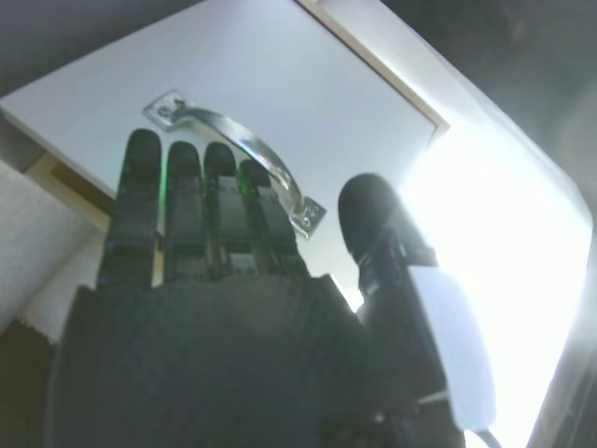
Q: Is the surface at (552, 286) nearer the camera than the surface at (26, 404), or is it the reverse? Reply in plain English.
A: The nearer one is the surface at (26, 404).
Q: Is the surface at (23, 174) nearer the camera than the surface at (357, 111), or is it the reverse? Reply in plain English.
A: The nearer one is the surface at (23, 174).
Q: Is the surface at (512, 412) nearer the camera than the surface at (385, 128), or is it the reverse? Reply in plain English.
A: The nearer one is the surface at (385, 128).
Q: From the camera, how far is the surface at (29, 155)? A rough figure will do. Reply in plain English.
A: The camera is 21 cm from the surface at (29, 155).
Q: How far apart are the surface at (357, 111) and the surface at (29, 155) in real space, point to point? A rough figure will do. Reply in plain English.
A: About 28 cm, straight-line.
